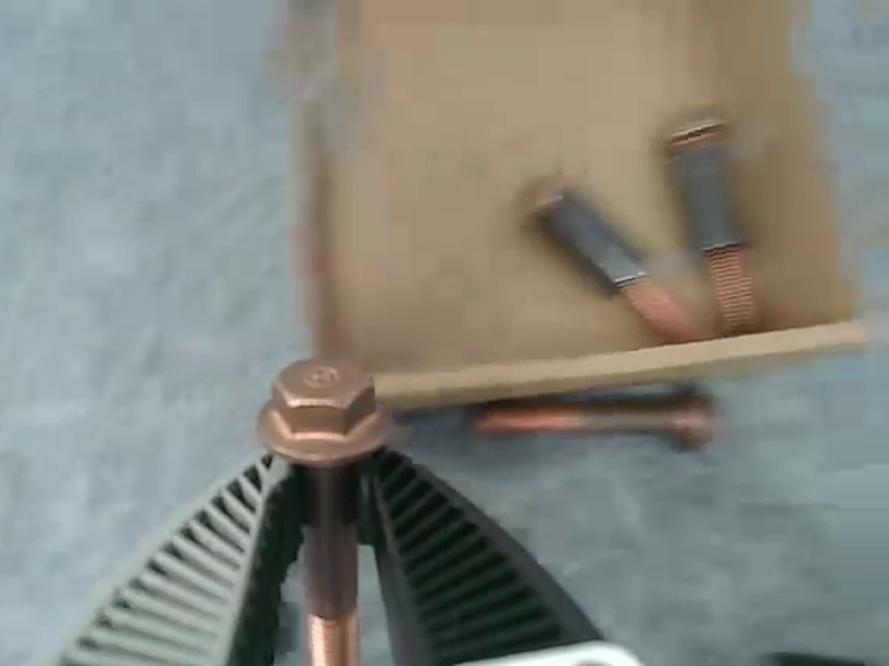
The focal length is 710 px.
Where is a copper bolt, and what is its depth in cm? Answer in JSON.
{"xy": [685, 419], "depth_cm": 23.0}
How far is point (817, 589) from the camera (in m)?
0.23
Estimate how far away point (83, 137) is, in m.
0.26
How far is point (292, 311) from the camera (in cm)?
24.7
